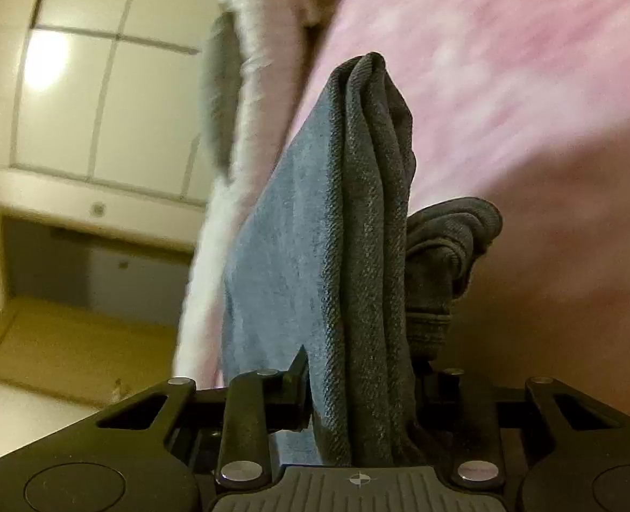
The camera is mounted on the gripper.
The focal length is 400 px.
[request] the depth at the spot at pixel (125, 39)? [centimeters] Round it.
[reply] The spot at pixel (125, 39) sits about 177 centimeters away.
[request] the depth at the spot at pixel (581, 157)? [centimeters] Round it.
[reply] The spot at pixel (581, 157) sits about 14 centimeters away.
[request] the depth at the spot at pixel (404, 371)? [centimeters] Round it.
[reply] The spot at pixel (404, 371) sits about 9 centimeters away.
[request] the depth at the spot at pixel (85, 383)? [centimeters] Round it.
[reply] The spot at pixel (85, 383) sits about 217 centimeters away.
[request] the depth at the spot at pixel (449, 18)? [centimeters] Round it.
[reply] The spot at pixel (449, 18) sits about 28 centimeters away.
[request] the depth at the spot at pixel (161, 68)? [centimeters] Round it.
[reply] The spot at pixel (161, 68) sits about 188 centimeters away.
